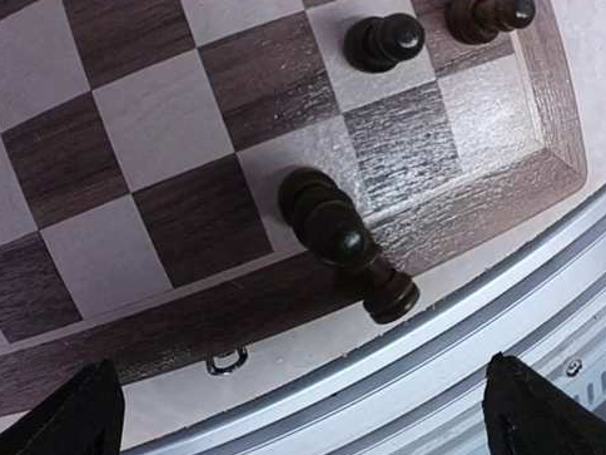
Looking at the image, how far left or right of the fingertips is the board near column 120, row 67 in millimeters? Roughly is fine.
left by 47 mm

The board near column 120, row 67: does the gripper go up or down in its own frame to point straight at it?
up

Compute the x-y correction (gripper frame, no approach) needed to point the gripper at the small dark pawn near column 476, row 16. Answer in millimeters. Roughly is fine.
right by 49 mm; up by 77 mm

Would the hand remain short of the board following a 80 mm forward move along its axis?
no

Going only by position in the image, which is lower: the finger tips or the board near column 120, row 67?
the finger tips

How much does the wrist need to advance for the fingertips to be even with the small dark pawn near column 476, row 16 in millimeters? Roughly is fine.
55 mm

